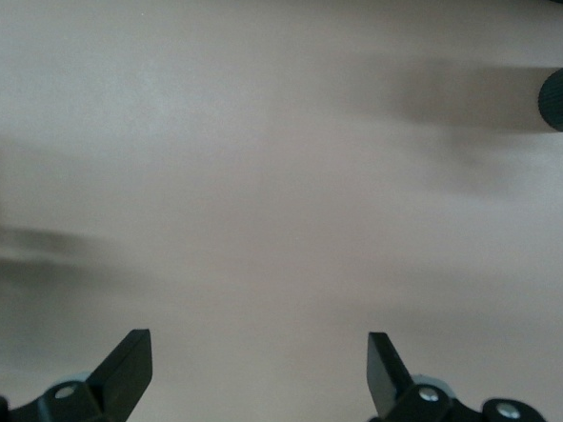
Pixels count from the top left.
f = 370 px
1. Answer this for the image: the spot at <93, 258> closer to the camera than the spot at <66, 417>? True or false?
False.
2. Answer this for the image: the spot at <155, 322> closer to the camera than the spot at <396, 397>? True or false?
False.
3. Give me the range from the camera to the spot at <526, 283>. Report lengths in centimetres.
57.6
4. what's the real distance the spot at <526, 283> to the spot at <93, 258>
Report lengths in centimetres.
69.9
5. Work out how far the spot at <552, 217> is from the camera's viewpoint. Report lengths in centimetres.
56.2
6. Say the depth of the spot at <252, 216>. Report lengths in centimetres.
58.7
